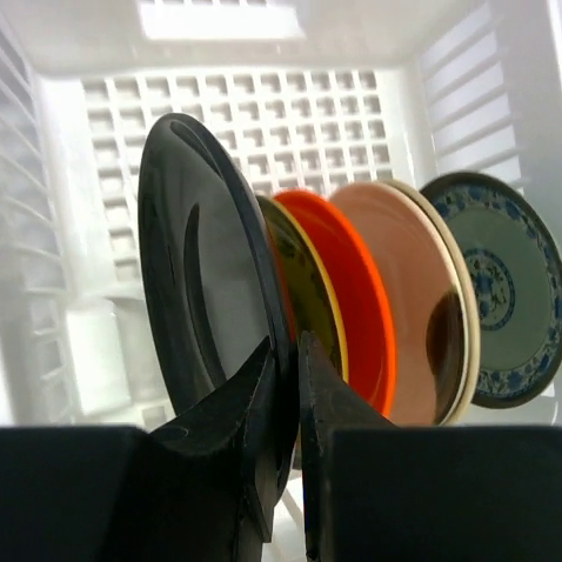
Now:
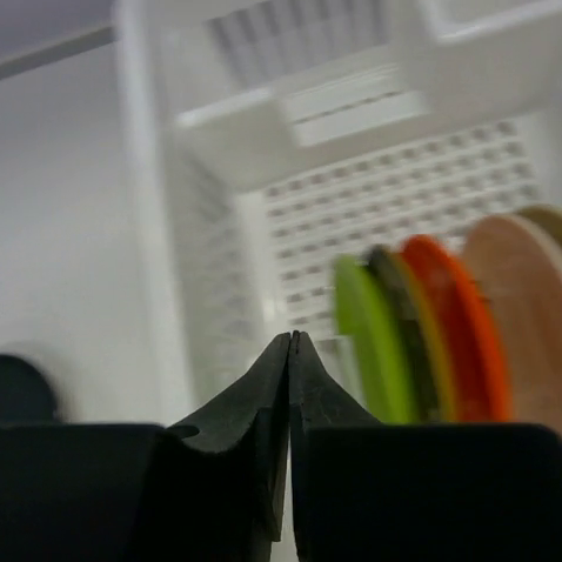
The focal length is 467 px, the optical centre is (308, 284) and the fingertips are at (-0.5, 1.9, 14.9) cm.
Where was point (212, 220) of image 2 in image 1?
[3, 102]
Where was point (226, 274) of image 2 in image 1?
[24, 187]
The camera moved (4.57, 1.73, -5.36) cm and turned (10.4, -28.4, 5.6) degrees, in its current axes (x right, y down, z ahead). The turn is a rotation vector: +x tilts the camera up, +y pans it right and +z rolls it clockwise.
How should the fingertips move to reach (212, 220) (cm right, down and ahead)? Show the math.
Match in image 1: (3, 102)
Lens distortion: small
Without the rotation = (3, 102) rotated by (-10.4, 28.4, -5.6) degrees = (267, 230)
Disparity in x = 267 - 212 = 55 px
Pixels from centre = 267 - 308 = -41 px
Depth = (focal length * move right - pixels from centre * move ahead) / disparity = (467 * 4.57 - (-41) * (-5.36)) / 55 = (2134.19 - 219.76) / 55 = 1914.43 / 55 = 34.8 cm
Right of the camera = (x - centre x) * depth / focal length = (212 - 308) * 34.8 / 467 = -7.2 cm
Down from the camera = (y - centre y) * depth / focal length = (220 - 284) * 34.8 / 467 = -4.8 cm
Offset = (right, down, depth) - fingertips = (-7.2, -4.8, 34.8) - (-0.5, 1.9, 14.9) = (-6.7, -6.7, 19.9) cm
Between the fingers? no
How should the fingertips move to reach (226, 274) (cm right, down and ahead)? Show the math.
Match in image 1: (24, 187)
Lens distortion: small
Without the rotation = (24, 187) rotated by (-10.4, 28.4, -5.6) degrees = (284, 295)
Disparity in x = 284 - 226 = 58 px
Pixels from centre = 284 - 308 = -24 px
Depth = (focal length * move right - pixels from centre * move ahead) / disparity = (467 * 4.57 - (-24) * (-5.36)) / 58 = (2134.19 - 128.64) / 58 = 2005.55 / 58 = 34.6 cm
Right of the camera = (x - centre x) * depth / focal length = (226 - 308) * 34.6 / 467 = -6.1 cm
Down from the camera = (y - centre y) * depth / focal length = (274 - 284) * 34.6 / 467 = -0.7 cm
Offset = (right, down, depth) - fingertips = (-6.1, -0.7, 34.6) - (-0.5, 1.9, 14.9) = (-5.6, -2.6, 19.7) cm
Between the fingers? no
